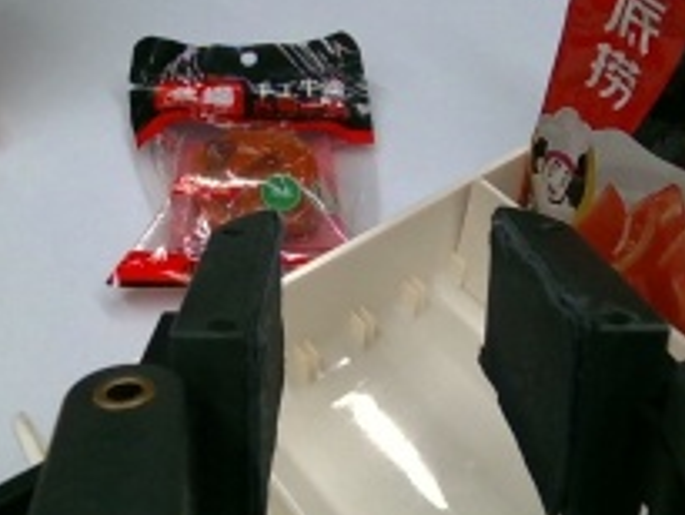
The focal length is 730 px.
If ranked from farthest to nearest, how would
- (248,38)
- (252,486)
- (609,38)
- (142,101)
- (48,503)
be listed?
(248,38)
(142,101)
(609,38)
(252,486)
(48,503)

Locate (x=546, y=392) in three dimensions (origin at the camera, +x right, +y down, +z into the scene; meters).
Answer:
(0.022, 0.015, 0.080)

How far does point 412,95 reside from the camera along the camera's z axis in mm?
380

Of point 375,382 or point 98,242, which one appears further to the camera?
point 98,242

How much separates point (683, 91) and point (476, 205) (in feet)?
0.268

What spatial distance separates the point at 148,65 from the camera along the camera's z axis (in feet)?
1.164

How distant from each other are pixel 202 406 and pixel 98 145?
29.7 centimetres

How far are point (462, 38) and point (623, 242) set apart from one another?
223 millimetres

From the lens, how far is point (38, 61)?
1.252ft

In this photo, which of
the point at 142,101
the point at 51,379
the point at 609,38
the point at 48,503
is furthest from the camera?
the point at 142,101

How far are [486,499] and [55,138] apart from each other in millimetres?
251

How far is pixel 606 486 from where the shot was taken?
2.99 inches

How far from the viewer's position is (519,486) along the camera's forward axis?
243 millimetres

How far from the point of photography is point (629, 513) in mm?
77

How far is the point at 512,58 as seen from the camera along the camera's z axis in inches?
16.06

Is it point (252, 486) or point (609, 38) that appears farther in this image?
point (609, 38)

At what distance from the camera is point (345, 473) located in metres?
0.243

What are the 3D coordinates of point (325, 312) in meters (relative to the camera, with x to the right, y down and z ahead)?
(-0.006, 0.019, 0.250)

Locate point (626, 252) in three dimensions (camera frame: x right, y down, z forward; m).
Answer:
(0.090, -0.002, 0.231)

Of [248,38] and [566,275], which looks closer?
[566,275]

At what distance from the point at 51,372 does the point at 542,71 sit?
0.296m

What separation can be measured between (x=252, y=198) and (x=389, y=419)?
4.11 inches

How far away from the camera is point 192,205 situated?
289mm
